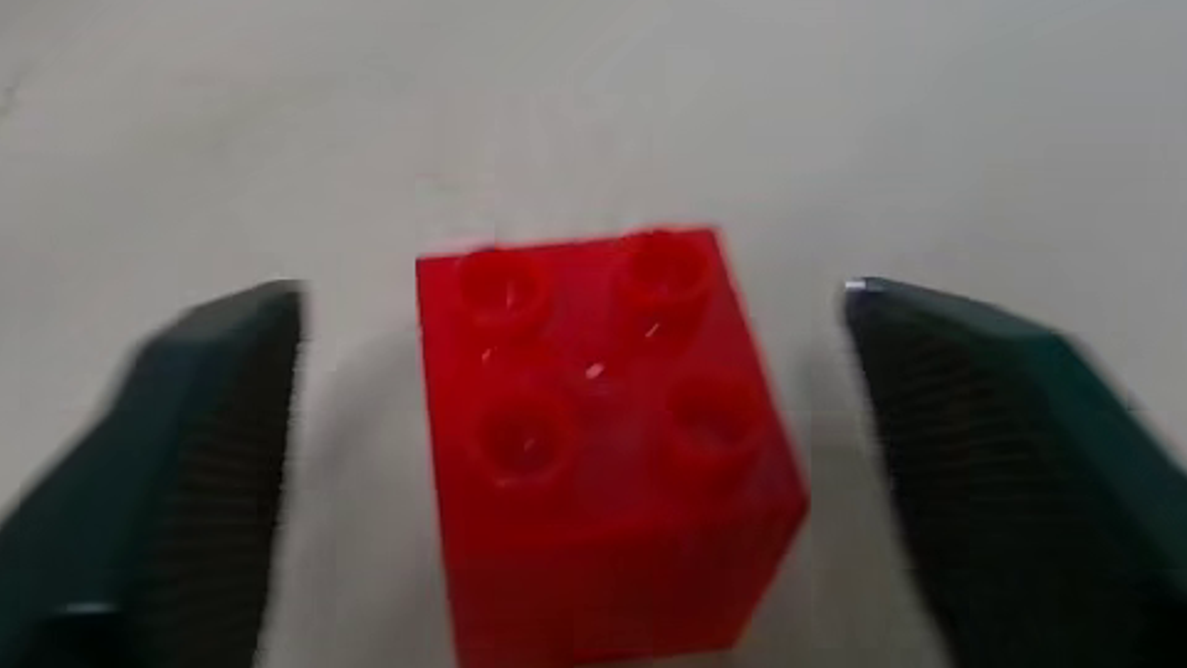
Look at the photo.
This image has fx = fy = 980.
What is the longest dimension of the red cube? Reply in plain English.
Estimated 44 mm.
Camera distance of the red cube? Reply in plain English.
83 mm or so.
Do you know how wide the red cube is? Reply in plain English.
About 30 mm, judging by the image.
